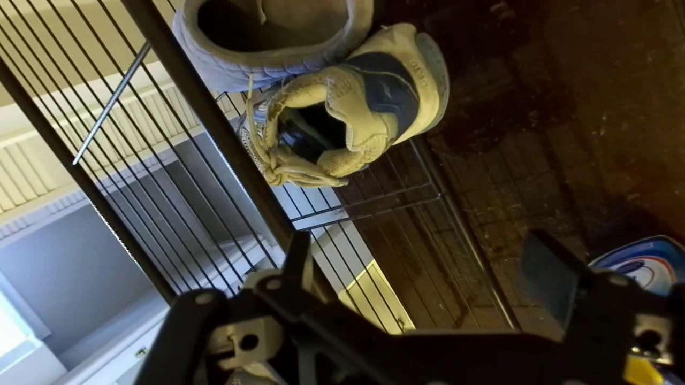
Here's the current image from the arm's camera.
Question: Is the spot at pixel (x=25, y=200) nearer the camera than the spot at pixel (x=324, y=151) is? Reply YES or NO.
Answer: NO

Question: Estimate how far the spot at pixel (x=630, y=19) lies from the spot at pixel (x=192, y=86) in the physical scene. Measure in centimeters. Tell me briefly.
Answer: Roughly 36.3 centimetres.

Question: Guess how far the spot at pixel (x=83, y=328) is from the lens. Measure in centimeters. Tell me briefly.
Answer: Depth: 224.3 centimetres.

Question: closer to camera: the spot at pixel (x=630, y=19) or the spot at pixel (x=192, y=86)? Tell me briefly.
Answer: The spot at pixel (x=192, y=86), by the look of it.

